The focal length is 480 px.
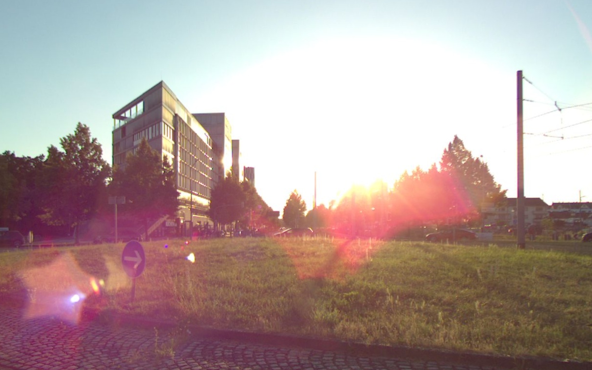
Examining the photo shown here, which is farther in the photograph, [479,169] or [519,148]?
[479,169]

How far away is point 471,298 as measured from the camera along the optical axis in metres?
7.78

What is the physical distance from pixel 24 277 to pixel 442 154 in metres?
73.3

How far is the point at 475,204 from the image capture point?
2849 inches

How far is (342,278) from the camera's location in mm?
9455

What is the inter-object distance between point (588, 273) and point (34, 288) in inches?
446

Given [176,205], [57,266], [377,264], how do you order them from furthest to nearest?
[176,205], [57,266], [377,264]

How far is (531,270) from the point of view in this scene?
38.9 feet

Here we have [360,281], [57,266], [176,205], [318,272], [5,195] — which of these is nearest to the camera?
[360,281]

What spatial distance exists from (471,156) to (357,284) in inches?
2870

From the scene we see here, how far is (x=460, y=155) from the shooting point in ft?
246

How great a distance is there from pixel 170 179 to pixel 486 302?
5661cm

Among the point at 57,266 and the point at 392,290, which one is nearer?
the point at 392,290

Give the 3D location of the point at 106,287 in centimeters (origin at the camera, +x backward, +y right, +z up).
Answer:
(-807, -332, -175)

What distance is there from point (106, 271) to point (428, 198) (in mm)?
68667

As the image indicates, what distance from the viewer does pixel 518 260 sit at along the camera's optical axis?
13973 millimetres

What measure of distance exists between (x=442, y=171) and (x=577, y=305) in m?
72.6

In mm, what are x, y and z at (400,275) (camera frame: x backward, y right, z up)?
(-10220, 2086, -1808)

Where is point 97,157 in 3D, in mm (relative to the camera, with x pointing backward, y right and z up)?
(-52715, -22579, 3143)

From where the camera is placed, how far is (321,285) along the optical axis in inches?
342

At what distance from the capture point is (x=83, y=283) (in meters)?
8.87

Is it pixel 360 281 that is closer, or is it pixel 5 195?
pixel 360 281

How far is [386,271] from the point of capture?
10.3m
